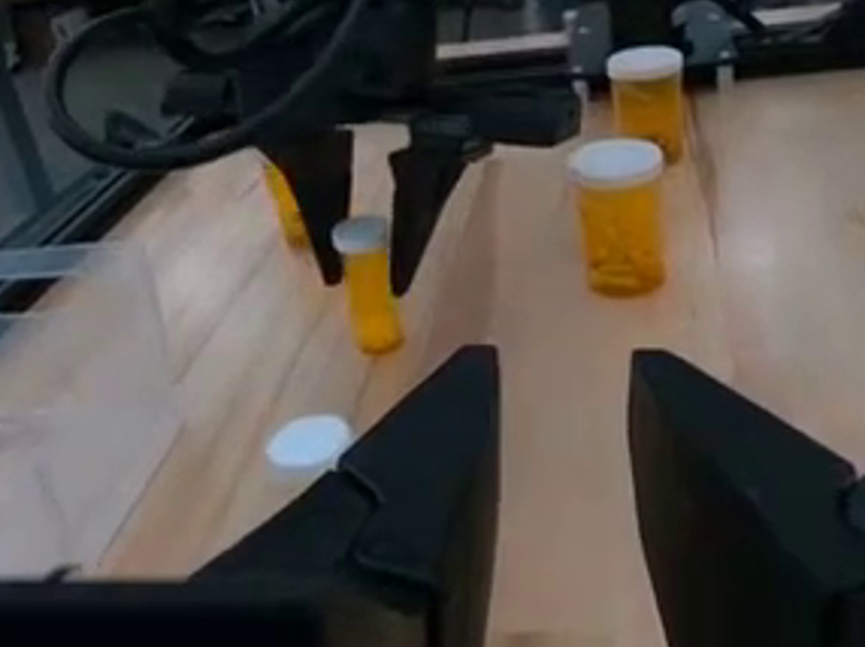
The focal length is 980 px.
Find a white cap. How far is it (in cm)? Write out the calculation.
Pixel: (621, 161)
Endpoints: (570, 164), (663, 164)
Size in pixels = 663 − 570 = 93 px
True size ≈ 4.4 cm
Distance from the camera = focal length × true size / size in pixels = 980 × 4.4 / 93 = 46.4 cm
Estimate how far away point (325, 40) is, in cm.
36.1
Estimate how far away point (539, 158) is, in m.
0.654
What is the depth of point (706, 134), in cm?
65.3
